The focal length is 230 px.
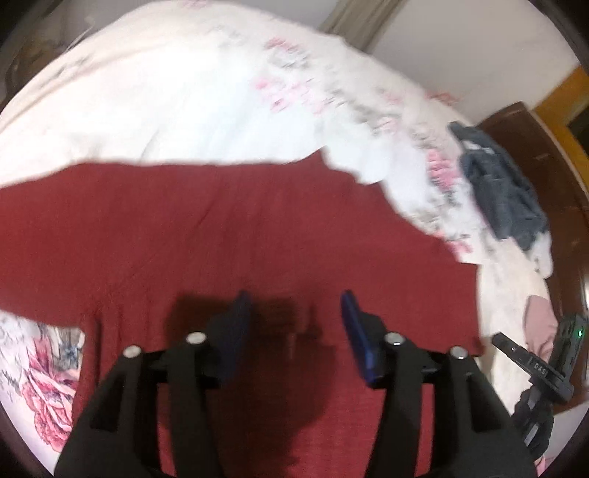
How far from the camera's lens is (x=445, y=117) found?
2.606 ft

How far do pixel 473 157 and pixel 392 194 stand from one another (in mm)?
558

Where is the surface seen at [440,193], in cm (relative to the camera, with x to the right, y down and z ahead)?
(31.7, -10.7, 41.7)

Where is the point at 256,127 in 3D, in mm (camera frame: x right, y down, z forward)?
(-58, -168, 297)

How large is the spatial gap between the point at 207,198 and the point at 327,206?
13.6 cm

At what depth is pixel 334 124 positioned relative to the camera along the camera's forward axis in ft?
1.238

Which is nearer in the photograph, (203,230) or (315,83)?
(203,230)

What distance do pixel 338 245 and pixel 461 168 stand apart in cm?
66.2

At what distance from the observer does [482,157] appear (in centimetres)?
54.8

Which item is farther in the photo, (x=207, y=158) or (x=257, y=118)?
(x=257, y=118)

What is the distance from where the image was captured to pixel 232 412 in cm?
12.6

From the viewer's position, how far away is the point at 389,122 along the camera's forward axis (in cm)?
47.8

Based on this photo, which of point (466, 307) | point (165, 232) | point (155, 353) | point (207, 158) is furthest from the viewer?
point (466, 307)

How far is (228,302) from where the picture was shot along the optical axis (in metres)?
0.171

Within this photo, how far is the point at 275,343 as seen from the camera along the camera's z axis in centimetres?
16.9

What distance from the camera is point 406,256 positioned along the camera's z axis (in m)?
0.282

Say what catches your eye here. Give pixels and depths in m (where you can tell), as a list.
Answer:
- red garment [221, 235]: 0.195 m
- dark grey garment [504, 191]
- bed [147, 103]: 0.230 m

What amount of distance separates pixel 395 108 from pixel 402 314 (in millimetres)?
602
